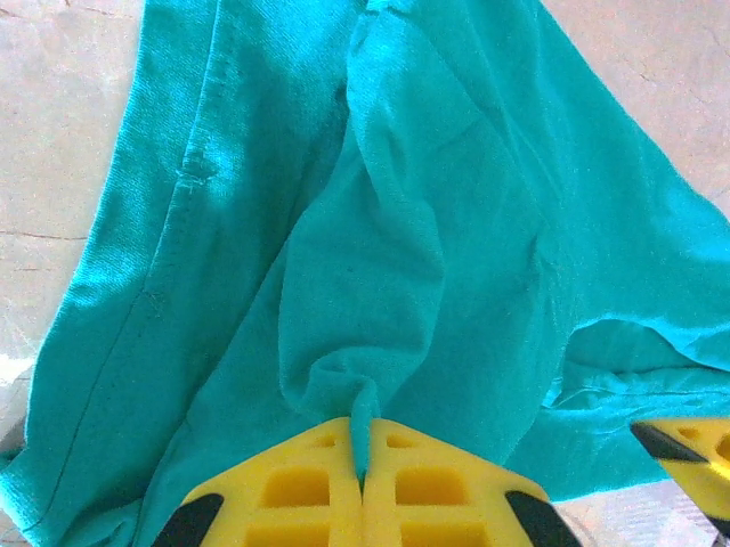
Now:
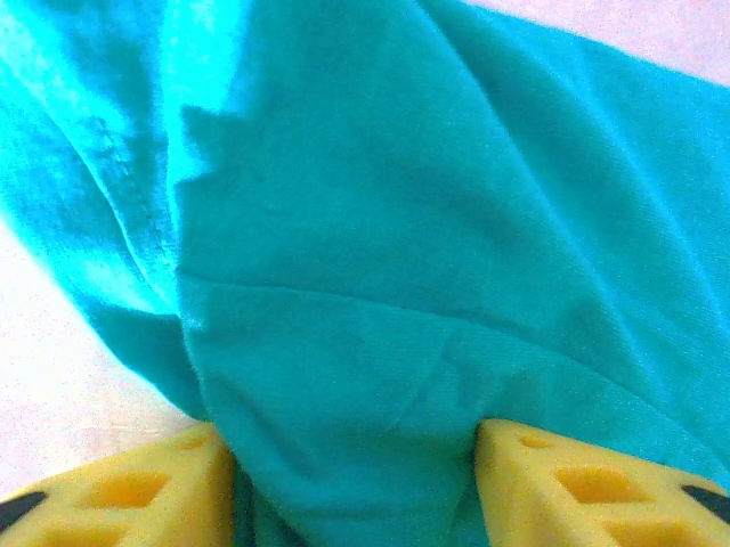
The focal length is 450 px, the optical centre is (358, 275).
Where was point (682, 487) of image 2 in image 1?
on the gripper
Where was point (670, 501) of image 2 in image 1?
on the gripper
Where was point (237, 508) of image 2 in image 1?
on the gripper
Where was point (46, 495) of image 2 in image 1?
on the gripper
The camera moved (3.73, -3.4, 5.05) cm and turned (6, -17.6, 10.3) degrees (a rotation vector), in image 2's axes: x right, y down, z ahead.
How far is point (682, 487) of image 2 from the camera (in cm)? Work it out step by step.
Match in image 1: it moves with the camera, so can't triangulate
Depth ~ 6.3 cm
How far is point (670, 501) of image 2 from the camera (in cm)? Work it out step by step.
Match in image 1: it moves with the camera, so can't triangulate
Depth ~ 5.9 cm
